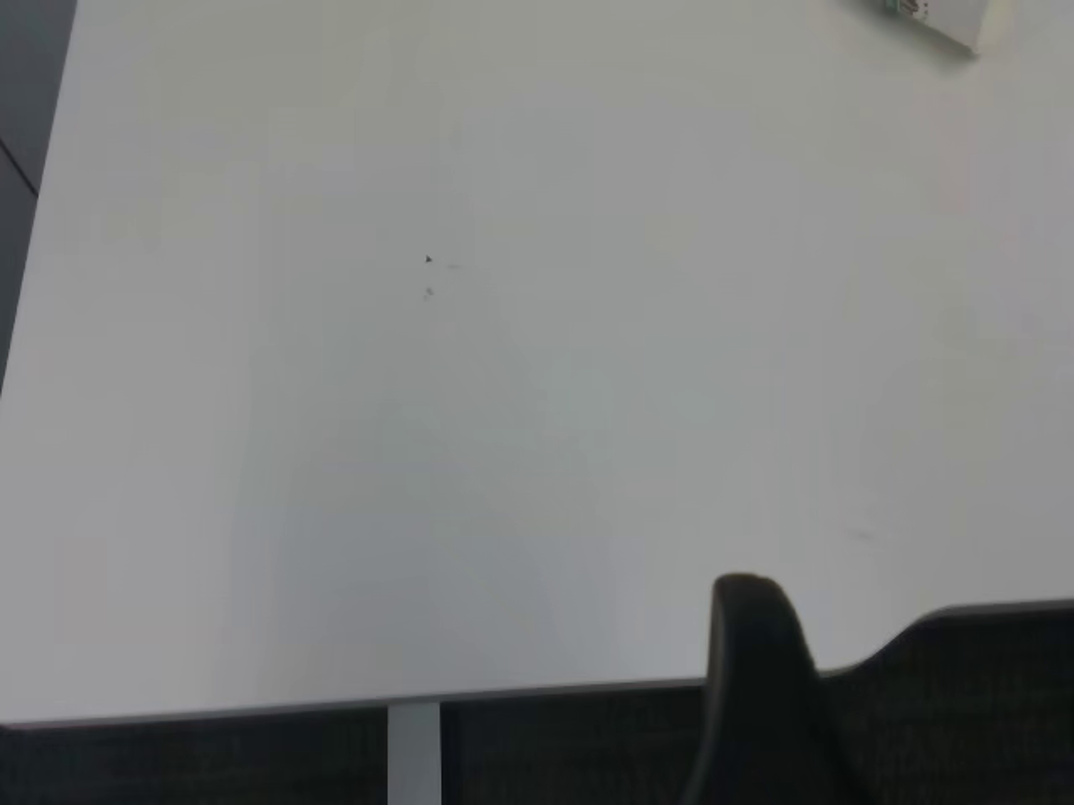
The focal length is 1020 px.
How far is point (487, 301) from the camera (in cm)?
56.2
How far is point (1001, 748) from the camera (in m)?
1.277
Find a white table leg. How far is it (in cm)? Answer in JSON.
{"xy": [413, 755], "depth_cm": 128.6}
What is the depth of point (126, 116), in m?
0.620
